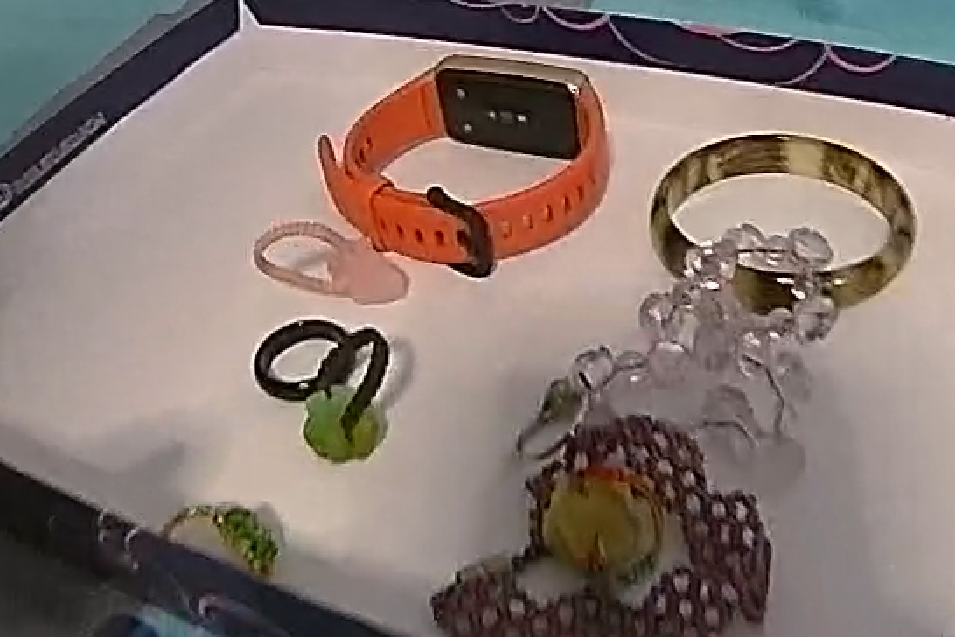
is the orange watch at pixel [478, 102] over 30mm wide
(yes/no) Yes.
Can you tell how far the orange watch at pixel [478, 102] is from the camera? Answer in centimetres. ~27.7cm.
